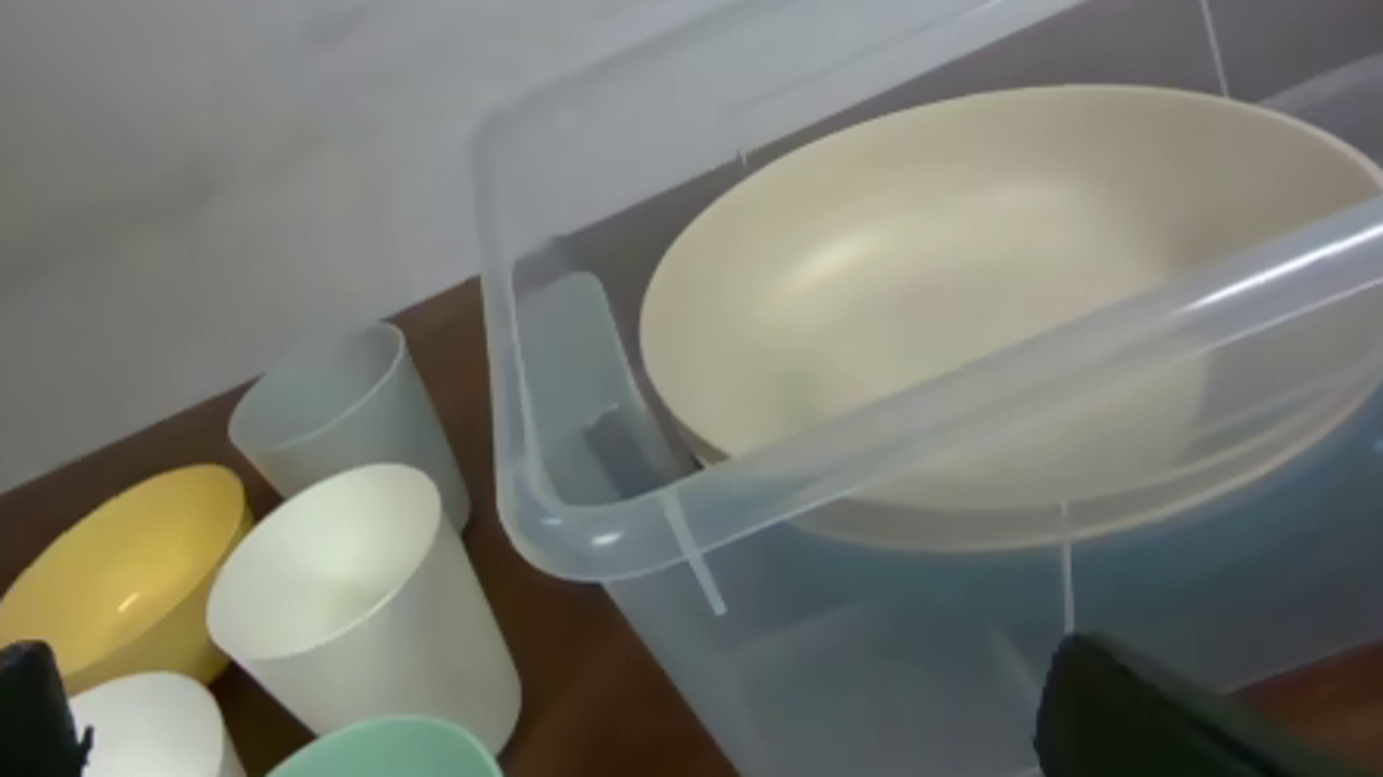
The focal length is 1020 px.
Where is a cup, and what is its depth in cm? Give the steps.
Location: (401, 647)
Edge pixels: (259, 685), (477, 584)
Size in the image = √((477 − 259)² + (685 − 584)²) = 240 px
Real size ≈ 6.5 cm
Distance from the camera = focal length × real size / size in the image = 1020 × 6.5 / 240 = 27.6 cm
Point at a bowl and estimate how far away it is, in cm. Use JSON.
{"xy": [110, 594], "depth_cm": 45.3}
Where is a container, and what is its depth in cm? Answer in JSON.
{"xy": [1353, 7], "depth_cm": 41.0}
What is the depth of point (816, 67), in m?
0.393
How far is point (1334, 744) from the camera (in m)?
0.217
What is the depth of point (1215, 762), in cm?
7.1
